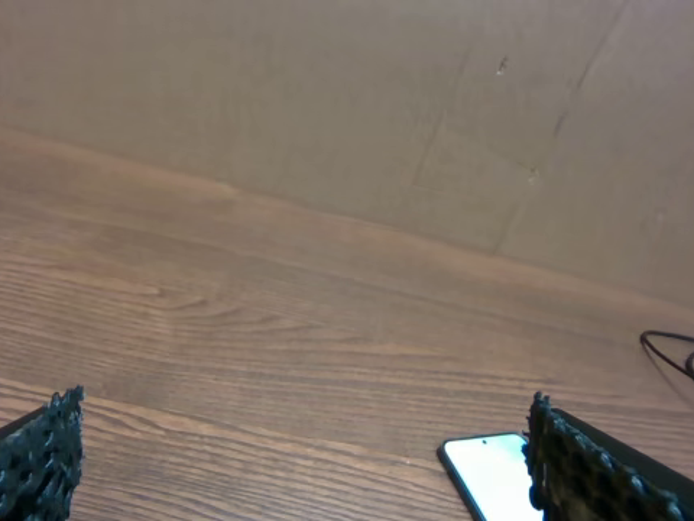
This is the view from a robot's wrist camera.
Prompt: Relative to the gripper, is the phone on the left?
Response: No

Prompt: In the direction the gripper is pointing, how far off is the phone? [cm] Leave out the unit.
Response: 15.6

